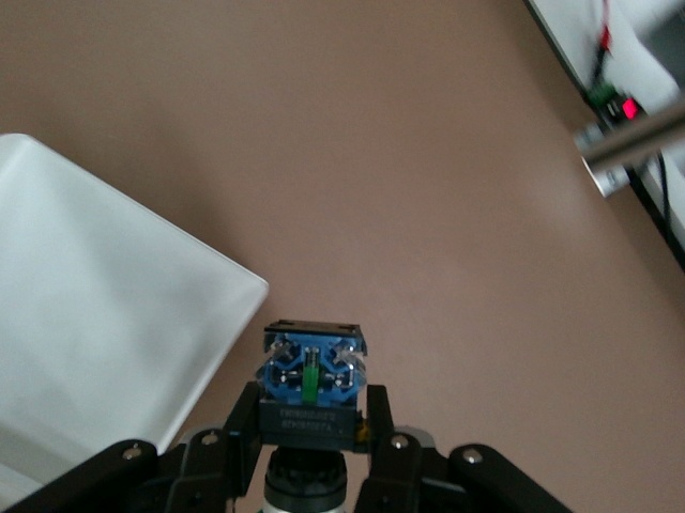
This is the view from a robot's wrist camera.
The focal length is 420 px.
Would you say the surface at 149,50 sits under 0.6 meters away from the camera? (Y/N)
Y
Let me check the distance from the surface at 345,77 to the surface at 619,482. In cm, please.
The direct distance between the surface at 345,77 and the surface at 619,482 works out to 55.6 centimeters.
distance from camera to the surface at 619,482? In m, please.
From where the picture was taken, the surface at 619,482 is about 0.465 meters away.
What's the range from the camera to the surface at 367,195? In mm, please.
The surface at 367,195 appears at a camera distance of 463 millimeters.
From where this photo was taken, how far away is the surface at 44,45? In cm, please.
In camera coordinates, the surface at 44,45 has a depth of 44.4 centimeters.
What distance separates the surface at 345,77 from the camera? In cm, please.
Along the camera's viewing axis, the surface at 345,77 is 47.1 centimeters out.
